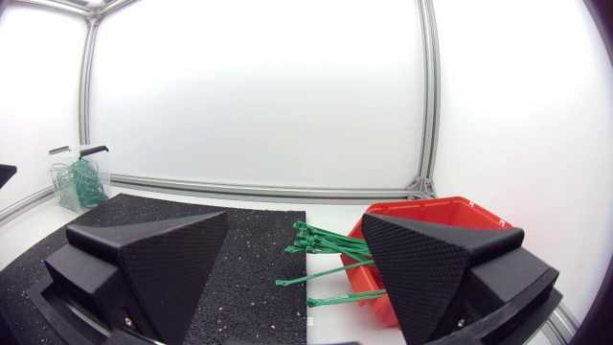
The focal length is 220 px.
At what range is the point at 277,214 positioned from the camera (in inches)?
19.94

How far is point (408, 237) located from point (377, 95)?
23.42 inches

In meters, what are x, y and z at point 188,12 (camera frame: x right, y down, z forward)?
(-0.365, -0.497, 0.534)

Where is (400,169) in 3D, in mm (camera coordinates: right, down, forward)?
(321, 23, 624)

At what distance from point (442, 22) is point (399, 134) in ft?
1.260

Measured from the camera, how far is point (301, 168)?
0.637 meters

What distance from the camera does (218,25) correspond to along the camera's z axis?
0.547 m

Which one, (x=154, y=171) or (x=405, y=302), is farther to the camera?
(x=154, y=171)

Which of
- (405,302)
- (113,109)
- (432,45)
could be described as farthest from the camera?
(113,109)

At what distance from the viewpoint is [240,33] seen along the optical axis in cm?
55.3

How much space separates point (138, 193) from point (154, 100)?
1.052 ft

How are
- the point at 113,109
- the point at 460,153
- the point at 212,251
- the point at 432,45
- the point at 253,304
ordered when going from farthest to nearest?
the point at 113,109 → the point at 432,45 → the point at 460,153 → the point at 253,304 → the point at 212,251

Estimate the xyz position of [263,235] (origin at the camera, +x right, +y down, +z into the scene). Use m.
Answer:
(-0.066, 0.145, 0.410)

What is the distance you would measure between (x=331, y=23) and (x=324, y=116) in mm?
285

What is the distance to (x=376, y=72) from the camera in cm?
56.6

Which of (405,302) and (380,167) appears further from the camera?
(380,167)

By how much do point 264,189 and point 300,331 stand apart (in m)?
0.440

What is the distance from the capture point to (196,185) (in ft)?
2.022

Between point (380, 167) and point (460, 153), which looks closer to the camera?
point (460, 153)

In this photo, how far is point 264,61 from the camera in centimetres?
57.3

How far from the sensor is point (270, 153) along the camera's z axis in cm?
63.1

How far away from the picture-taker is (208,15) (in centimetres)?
53.8

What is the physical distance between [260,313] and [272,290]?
4.6 centimetres
